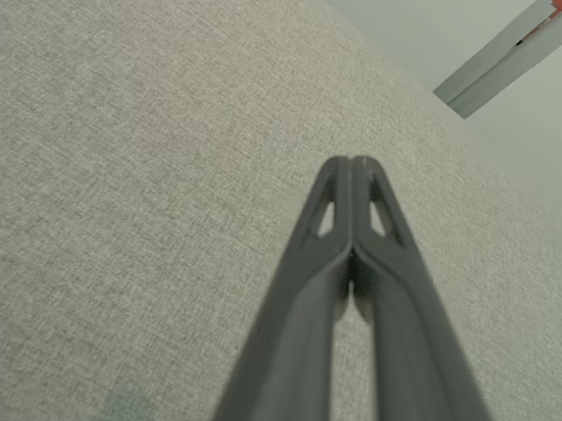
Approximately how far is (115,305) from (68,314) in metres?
0.015

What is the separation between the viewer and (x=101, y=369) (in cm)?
16.7

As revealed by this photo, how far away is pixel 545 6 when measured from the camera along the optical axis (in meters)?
0.630

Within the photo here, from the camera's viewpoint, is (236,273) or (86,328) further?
(236,273)

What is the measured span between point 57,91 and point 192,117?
0.057m

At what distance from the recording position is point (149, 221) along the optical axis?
0.198 meters

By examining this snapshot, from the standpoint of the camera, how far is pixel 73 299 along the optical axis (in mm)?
171

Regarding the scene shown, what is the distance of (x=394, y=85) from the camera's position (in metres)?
0.387

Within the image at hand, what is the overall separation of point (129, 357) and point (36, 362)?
2.7cm

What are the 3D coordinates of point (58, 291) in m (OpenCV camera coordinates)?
(-0.070, 0.025, 0.170)

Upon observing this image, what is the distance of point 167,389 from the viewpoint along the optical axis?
0.175 metres

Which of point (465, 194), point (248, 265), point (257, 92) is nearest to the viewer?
point (248, 265)

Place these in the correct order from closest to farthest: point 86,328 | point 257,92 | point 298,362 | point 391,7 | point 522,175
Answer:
point 298,362, point 86,328, point 257,92, point 522,175, point 391,7

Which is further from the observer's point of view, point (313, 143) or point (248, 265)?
point (313, 143)

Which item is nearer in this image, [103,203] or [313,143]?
[103,203]

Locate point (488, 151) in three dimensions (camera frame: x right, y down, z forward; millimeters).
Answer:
(189, -53, 433)

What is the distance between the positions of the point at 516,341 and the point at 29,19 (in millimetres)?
301

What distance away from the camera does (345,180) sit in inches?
3.67

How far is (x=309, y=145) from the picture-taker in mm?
273

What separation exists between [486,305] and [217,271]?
0.564ft

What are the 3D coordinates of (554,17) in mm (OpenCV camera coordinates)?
(386, -271, 637)

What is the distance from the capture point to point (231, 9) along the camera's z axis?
30.5 centimetres

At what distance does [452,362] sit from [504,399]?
0.756 feet
